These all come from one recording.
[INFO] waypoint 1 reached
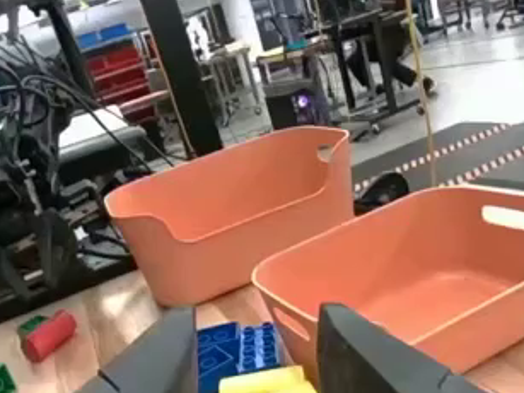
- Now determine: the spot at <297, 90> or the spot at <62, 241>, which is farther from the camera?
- That would be the spot at <297, 90>.
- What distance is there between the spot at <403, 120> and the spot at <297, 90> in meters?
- 0.94 meters
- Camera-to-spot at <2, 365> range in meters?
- Looks like 0.49 meters.
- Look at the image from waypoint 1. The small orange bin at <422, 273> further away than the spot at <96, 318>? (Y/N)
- N
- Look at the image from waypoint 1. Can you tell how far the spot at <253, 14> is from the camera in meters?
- The camera is 4.74 meters from the spot at <253, 14>.
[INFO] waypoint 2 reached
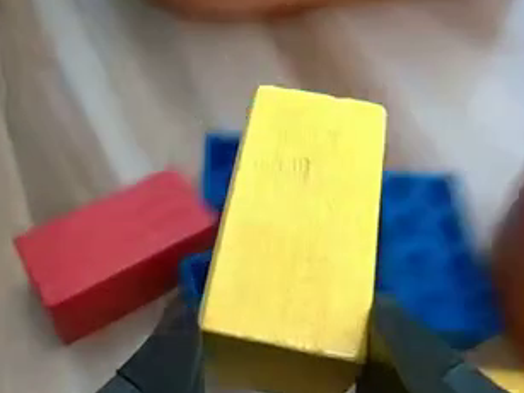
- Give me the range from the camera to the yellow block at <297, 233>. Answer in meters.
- Depth: 0.11 meters.
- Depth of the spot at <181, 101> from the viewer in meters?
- About 0.26 meters from the camera.
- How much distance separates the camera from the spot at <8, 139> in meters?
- The spot at <8, 139> sits about 0.23 meters away.
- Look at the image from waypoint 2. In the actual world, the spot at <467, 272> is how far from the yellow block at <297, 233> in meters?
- Around 0.11 meters, point to point.
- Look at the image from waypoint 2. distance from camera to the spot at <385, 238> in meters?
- The camera is 0.20 meters from the spot at <385, 238>.
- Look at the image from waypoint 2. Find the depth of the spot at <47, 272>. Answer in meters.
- Roughly 0.16 meters.
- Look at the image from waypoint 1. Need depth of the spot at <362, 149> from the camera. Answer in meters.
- That's 3.76 meters.
